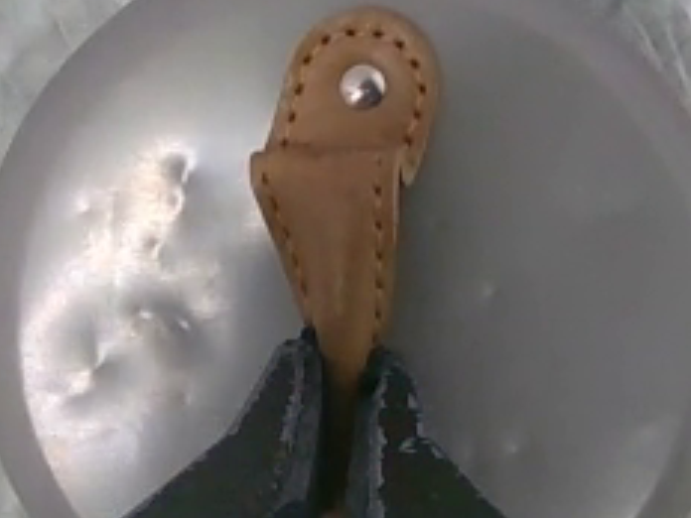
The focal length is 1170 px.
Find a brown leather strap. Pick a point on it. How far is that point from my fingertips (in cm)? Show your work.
Where the fingertips would meet: pixel (354, 372), depth ≈ 14.9 cm
Brown leather strap: pixel (335, 165), depth ≈ 14.1 cm
Forward = object depth - fingertip depth = 14.1 - 14.9 = -0.8 cm
Right of the fingertips ≈ -0.2 cm
Down from the fingertips ≈ -2.6 cm
Straight-line distance = √(forward² + right² + down²) = √((-0.8)² + (-0.2)² + (-2.6)²) = 2.7 cm
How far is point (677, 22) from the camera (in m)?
0.31
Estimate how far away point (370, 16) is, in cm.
14.7
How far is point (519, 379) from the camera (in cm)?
15.5
